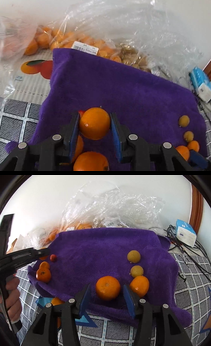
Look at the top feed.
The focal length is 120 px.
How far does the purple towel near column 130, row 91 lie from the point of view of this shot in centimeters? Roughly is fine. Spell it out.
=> Twenty-three centimetres
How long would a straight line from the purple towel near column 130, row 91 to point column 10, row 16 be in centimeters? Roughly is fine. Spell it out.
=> Forty centimetres
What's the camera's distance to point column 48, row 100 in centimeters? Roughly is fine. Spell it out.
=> Thirteen centimetres
